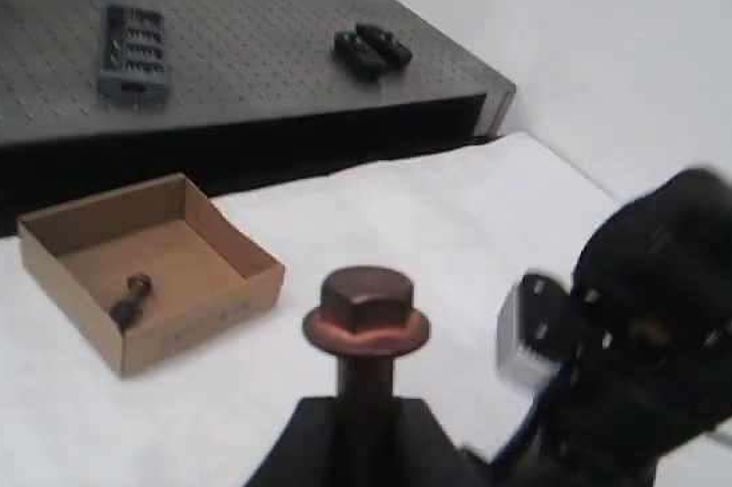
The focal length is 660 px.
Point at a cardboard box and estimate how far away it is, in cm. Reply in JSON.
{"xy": [159, 228], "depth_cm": 57.1}
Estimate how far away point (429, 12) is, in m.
1.071
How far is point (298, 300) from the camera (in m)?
0.558
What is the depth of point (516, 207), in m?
0.770
